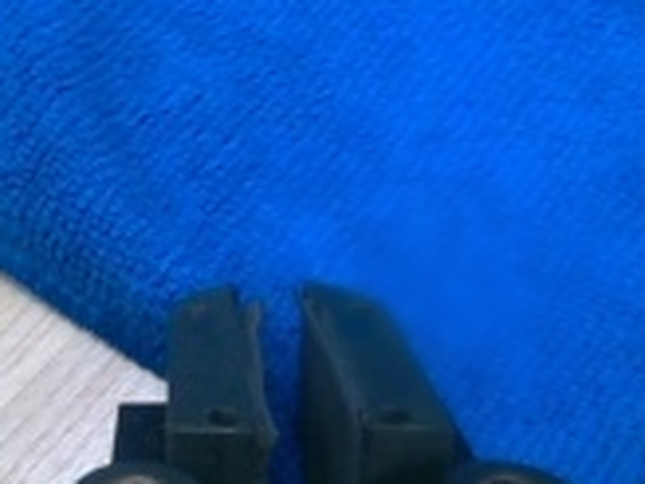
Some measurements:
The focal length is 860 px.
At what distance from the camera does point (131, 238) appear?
About 12.1 centimeters.
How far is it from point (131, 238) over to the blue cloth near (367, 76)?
About 4.6 centimeters apart.
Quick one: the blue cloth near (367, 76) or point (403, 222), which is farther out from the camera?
The blue cloth near (367, 76) is the farther one.
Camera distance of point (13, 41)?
Roughly 13.0 centimeters.
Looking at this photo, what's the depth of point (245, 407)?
It's 7.5 centimeters away.
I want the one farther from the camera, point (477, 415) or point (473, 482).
Point (477, 415) is more distant.
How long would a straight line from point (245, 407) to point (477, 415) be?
Straight line: 3.6 centimeters.
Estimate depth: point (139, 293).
Roughly 11.8 centimeters.
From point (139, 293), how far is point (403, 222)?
Estimated: 3.7 centimeters.
